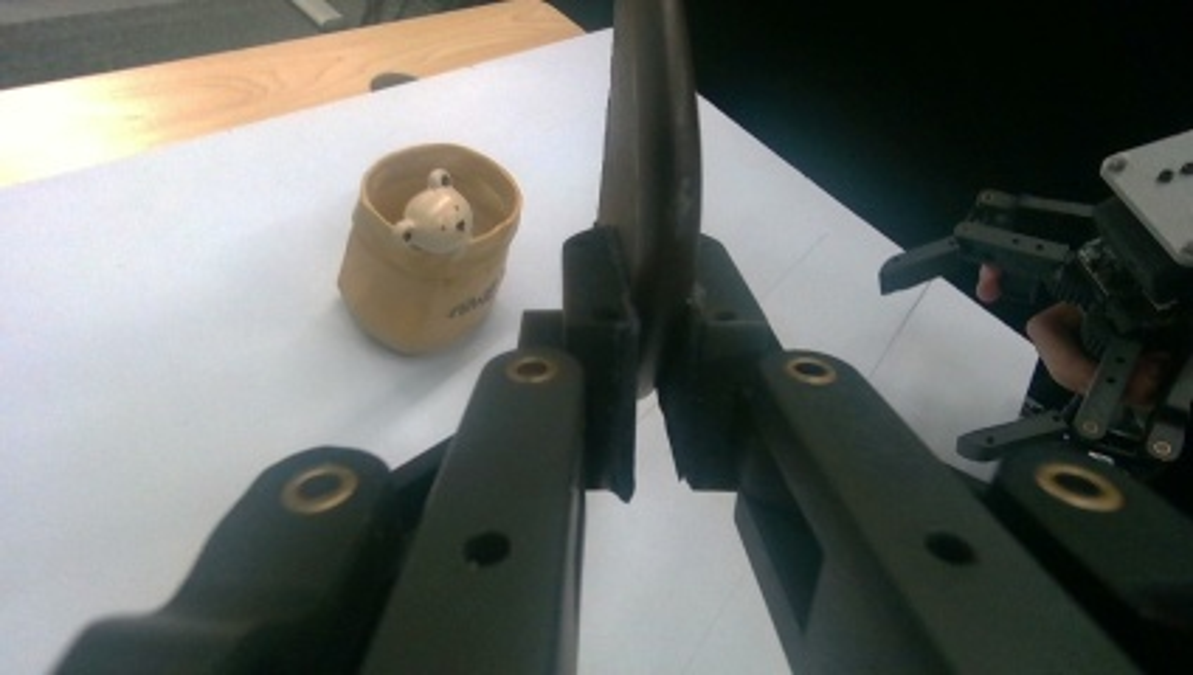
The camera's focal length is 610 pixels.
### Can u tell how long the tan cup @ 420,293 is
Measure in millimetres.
105 mm

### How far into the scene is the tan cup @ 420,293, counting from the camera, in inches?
11.2 in

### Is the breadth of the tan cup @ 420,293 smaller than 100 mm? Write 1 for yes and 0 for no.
1

